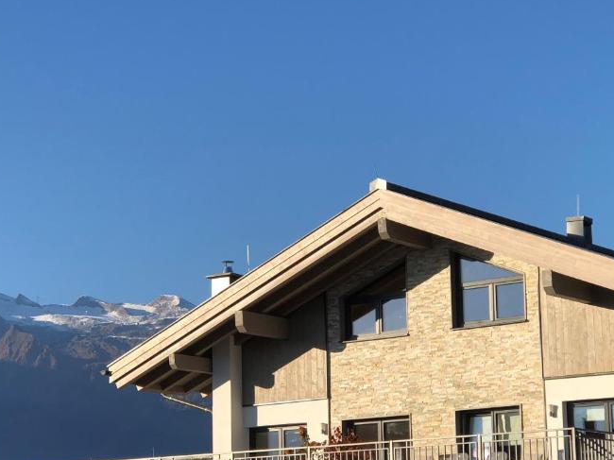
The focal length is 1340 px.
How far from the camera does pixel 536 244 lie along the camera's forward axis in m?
22.5

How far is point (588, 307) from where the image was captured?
23.2 meters

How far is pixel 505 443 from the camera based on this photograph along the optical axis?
22181 mm

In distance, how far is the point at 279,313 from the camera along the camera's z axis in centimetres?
2648

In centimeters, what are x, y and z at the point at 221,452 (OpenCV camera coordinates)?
(-169, 441, 2644)

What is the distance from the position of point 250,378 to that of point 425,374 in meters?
3.84

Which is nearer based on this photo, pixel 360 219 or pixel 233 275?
pixel 360 219

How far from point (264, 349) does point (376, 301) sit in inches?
101

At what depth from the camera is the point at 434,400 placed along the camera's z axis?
81.1 feet

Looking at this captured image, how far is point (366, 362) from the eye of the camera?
25563 mm

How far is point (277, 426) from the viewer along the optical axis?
26302mm

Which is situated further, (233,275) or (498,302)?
(233,275)

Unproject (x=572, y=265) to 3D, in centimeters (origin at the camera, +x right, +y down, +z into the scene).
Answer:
(440, 59, 2212)

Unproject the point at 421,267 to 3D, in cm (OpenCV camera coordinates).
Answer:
(216, 71, 2524)

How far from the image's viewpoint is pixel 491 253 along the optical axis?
965 inches

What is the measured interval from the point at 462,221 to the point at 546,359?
289 cm

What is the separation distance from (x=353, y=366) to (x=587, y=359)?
4.72m

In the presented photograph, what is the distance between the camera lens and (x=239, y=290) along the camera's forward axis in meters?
25.4

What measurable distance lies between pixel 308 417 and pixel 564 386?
530 cm

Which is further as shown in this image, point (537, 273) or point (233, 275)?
point (233, 275)

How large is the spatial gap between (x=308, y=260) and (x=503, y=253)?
3.78m
